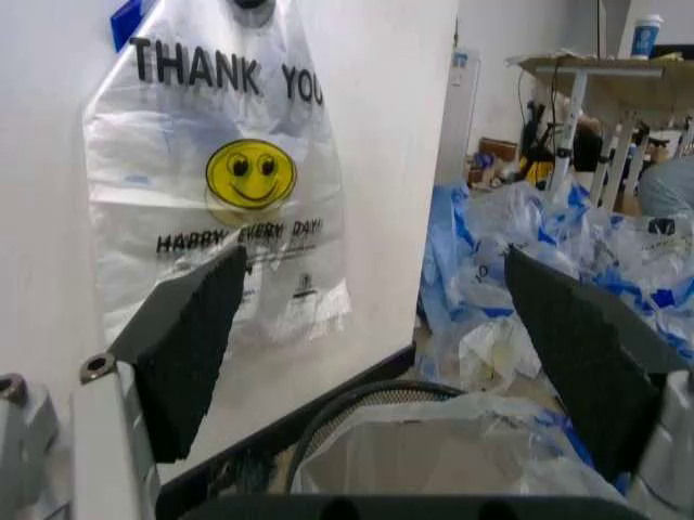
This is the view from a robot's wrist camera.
what is distance of the point at 369,63 to the camera
[A] 248 mm [B] 380 mm [C] 162 mm [D] 581 mm
Answer:
[D]
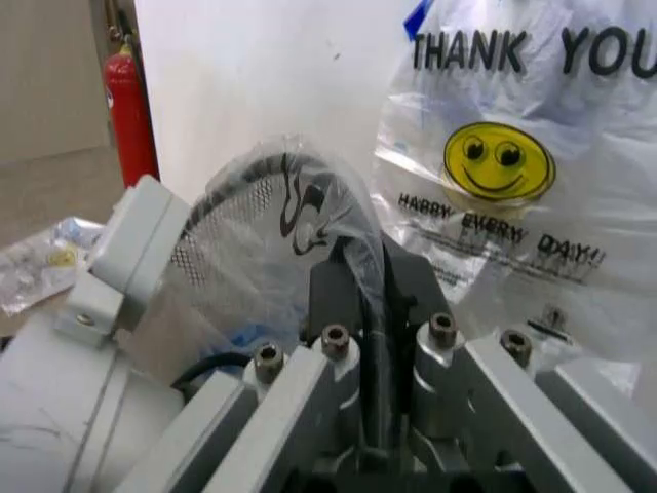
what is distance of the point at 550,338 to the camera
[A] 716 mm [B] 1416 mm [C] 362 mm [D] 2800 mm
Answer:
[C]
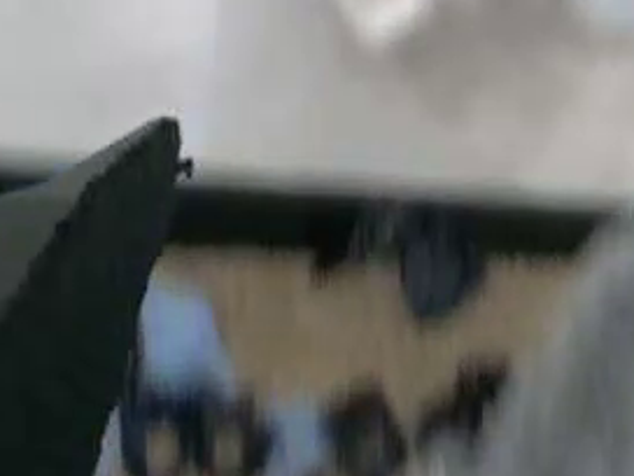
what is distance of the point at 546,227 to the camera
[A] 338 mm [B] 1865 mm [C] 1056 mm [D] 598 mm
Answer:
[D]
